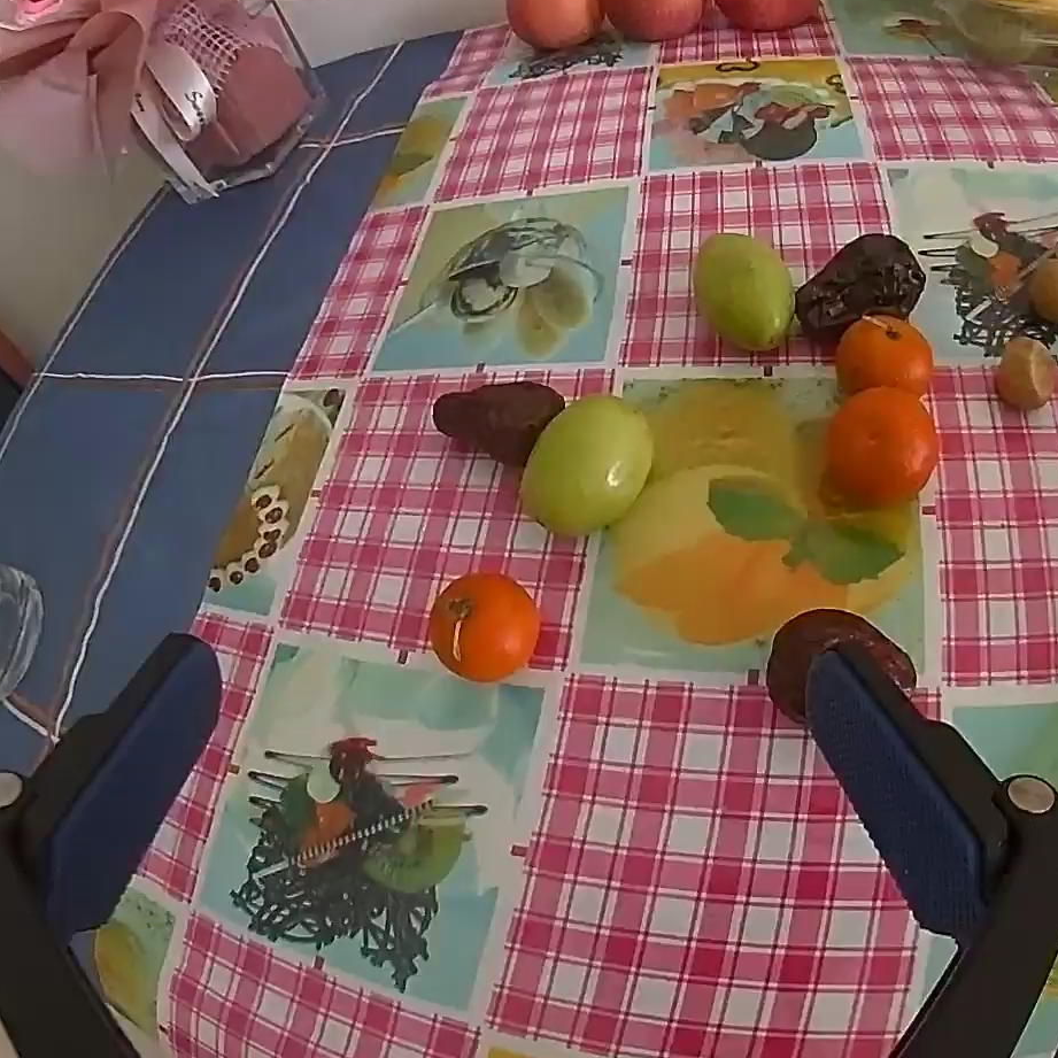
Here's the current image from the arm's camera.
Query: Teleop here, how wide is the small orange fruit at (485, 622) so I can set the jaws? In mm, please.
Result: roughly 35 mm
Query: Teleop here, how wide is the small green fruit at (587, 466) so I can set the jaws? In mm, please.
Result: roughly 38 mm
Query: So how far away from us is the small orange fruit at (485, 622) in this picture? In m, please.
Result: 0.213 m from the camera.
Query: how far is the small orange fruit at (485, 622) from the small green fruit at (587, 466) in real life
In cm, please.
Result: Best guess: 5.9 cm.
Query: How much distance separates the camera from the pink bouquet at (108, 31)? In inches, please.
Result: 12.8 in, roughly.
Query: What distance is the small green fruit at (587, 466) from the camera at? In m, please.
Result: Roughly 0.227 m from the viewpoint.
